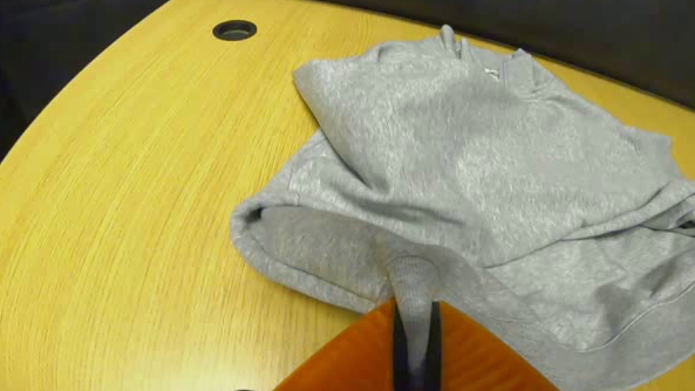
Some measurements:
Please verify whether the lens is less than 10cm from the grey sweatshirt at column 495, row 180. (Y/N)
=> N
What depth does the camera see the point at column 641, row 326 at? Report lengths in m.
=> It's 0.183m away.
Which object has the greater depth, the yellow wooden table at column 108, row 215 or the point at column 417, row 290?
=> The yellow wooden table at column 108, row 215, I'd say.
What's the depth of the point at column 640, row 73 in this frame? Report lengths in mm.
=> Depth: 450mm.
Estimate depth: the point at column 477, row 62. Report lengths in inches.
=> 16.2in or so.
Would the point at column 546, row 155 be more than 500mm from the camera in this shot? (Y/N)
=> N
